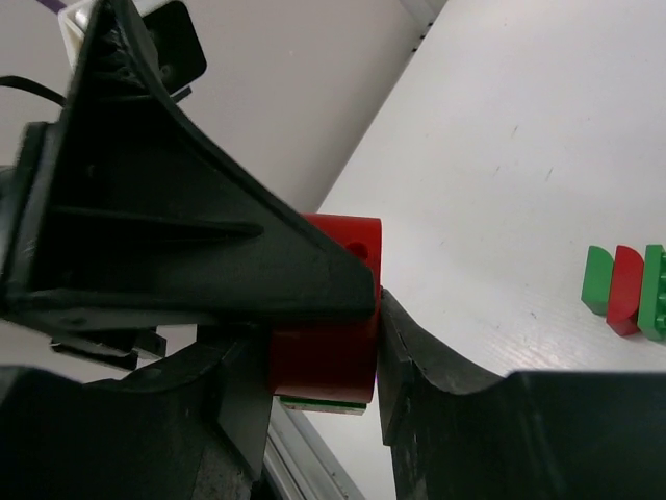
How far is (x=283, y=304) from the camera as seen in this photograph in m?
0.10

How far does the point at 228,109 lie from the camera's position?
2.184ft

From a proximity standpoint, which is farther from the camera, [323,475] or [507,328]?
[323,475]

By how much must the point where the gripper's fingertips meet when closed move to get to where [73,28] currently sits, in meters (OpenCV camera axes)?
(-0.105, -0.109, 0.018)

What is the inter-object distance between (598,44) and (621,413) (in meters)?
0.56

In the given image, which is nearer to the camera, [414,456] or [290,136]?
[414,456]

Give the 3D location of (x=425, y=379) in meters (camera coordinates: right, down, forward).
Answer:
(0.014, 0.023, 0.070)

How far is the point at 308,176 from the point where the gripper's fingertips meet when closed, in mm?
636

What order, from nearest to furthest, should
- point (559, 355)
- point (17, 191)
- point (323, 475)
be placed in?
point (17, 191)
point (559, 355)
point (323, 475)

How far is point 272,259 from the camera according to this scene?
10.5cm

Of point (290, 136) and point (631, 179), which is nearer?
point (631, 179)

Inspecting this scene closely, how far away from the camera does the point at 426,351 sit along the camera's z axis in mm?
89

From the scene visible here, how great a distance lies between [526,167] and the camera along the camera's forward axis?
452 mm

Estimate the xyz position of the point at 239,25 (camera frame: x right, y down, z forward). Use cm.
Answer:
(-16.2, -35.1, 64.2)

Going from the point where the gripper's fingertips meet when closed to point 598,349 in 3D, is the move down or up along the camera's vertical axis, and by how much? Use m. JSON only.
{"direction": "down", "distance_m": 0.062}

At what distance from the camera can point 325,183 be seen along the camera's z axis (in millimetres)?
785

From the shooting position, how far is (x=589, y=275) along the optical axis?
1.049ft

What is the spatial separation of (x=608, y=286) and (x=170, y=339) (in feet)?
2.16

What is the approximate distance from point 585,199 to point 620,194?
2.9cm

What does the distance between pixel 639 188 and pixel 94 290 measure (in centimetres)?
41.6

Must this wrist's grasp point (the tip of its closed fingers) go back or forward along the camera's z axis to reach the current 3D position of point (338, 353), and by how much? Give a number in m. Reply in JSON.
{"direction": "back", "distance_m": 0.032}

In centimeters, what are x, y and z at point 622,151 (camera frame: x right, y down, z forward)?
(26.5, -9.0, 38.1)

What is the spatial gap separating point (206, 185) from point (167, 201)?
1.1 centimetres

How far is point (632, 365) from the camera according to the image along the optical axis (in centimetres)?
30.0

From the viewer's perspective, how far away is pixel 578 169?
1.330 feet

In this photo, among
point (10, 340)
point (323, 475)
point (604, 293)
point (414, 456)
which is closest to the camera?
point (414, 456)

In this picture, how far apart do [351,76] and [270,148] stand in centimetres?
20.8
